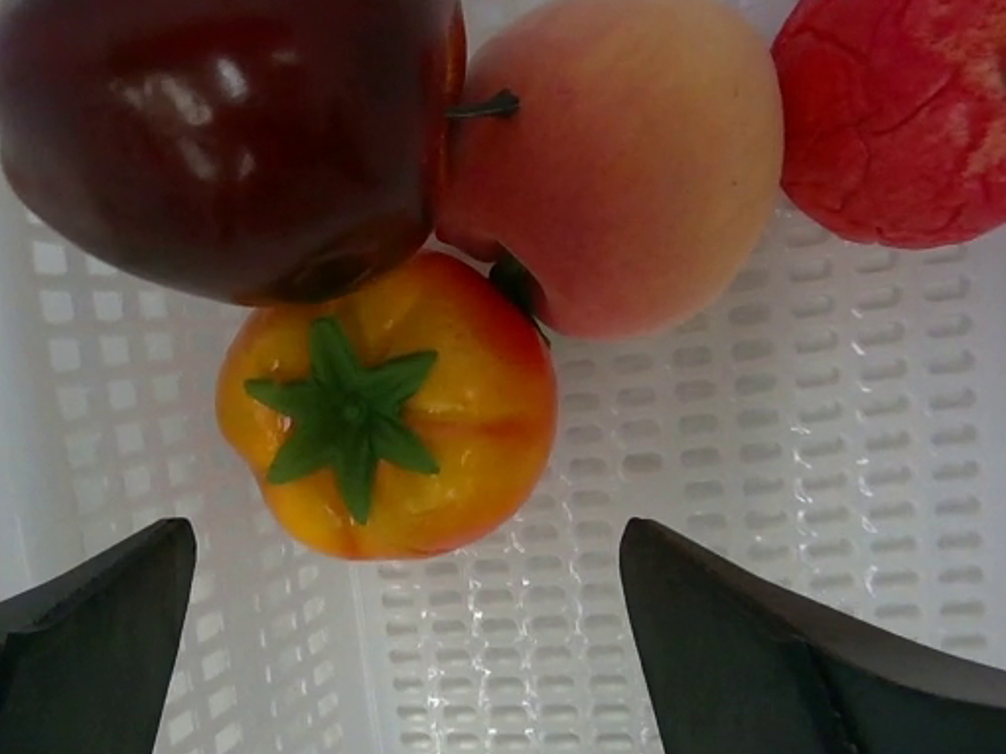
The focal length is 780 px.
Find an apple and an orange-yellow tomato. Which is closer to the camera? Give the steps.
Apple: pixel (227, 125), depth ≈ 11.6 cm
Orange-yellow tomato: pixel (476, 405), depth ≈ 16.3 cm
Depths: 11.6 < 16.3
Answer: apple
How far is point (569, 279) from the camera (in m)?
0.16
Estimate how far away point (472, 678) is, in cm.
24.3
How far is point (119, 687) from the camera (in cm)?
11.2
